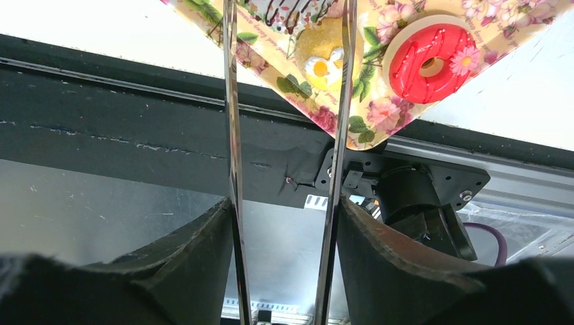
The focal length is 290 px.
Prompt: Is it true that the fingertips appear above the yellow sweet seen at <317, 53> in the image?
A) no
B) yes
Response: A

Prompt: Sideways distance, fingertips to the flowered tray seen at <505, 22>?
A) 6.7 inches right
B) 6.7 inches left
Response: A

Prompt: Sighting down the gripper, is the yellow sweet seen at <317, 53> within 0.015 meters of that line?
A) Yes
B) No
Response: B

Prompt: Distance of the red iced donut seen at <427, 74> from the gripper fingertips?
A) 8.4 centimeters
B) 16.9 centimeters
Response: B

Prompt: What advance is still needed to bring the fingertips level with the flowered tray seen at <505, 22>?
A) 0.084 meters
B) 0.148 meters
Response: B

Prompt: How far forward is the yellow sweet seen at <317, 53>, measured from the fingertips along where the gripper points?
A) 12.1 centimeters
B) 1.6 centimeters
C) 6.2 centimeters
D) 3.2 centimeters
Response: A

